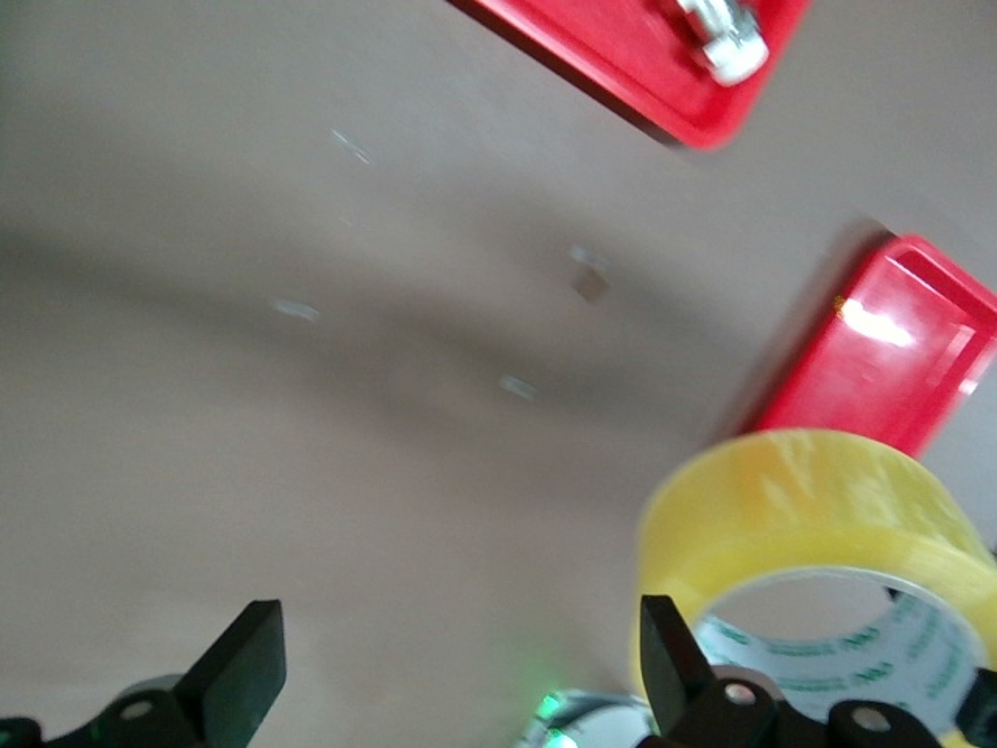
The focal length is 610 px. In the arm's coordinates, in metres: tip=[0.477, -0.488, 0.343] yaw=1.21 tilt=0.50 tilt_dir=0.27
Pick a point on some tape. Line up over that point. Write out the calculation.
Tape: at (773, 505)
Where the gripper would land: (344, 258)
Offset right in the picture ≈ 0.148 m
Offset up in the picture ≈ -0.040 m
Picture right, in the arm's axes = (cos(yaw), sin(yaw)) = (cos(1.21), sin(1.21)) = (0.353, 0.936)
Picture up, in the arm's axes = (-sin(yaw), cos(yaw)) = (-0.936, 0.353)
Move = offset right × picture right + offset up × picture up = 0.148 × (0.353, 0.936) + (-0.040) × (-0.936, 0.353) = (0.090, 0.124) m
New position = tip + move = (0.477, -0.488) + (0.090, 0.124) = (0.567, -0.364) m
Distance to move = √(0.090² + 0.124²) = 0.153 m
Lined up already (within 0.02 m)? 0.153 ≥ 0.02, so no
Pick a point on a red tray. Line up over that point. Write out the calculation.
Red tray: at (625, 50)
Where the gripper would land: (344, 258)
Offset right in the picture ≈ 0.229 m
Offset up in the picture ≈ 0.137 m
Picture right, in the arm's axes = (cos(yaw), sin(yaw)) = (cos(1.21), sin(1.21)) = (0.353, 0.936)
Picture up, in the arm's axes = (-sin(yaw), cos(yaw)) = (-0.936, 0.353)
Move = offset right × picture right + offset up × picture up = 0.229 × (0.353, 0.936) + 0.137 × (-0.936, 0.353) = (-0.047, 0.263) m
New position = tip + move = (0.477, -0.488) + (-0.047, 0.263) = (0.430, -0.225) m
Distance to move = √((-0.047)² + 0.263²) = 0.267 m
Lined up already (within 0.02 m)? 0.267 ≥ 0.02, so no
